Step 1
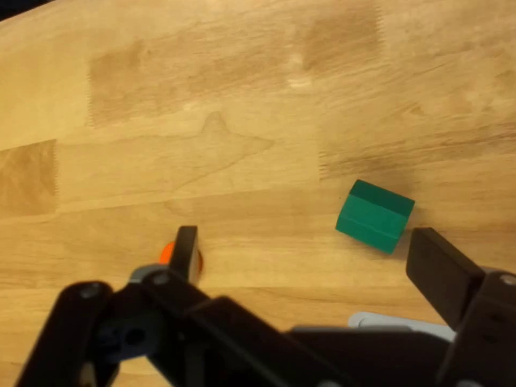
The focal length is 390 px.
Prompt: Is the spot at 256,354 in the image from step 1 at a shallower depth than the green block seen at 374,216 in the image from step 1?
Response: yes

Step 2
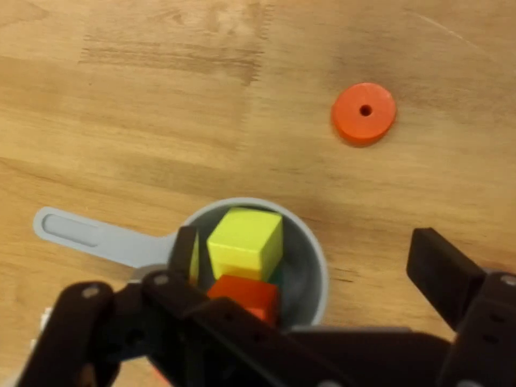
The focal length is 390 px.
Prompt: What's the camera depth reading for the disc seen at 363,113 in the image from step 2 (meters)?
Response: ~0.253 metres

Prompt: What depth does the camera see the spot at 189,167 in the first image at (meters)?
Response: ~0.339 metres

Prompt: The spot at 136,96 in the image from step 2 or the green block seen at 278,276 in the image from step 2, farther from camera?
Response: the spot at 136,96 in the image from step 2

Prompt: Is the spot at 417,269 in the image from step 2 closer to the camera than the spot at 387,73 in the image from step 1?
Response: yes

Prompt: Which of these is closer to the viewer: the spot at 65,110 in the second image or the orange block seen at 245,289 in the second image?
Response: the orange block seen at 245,289 in the second image

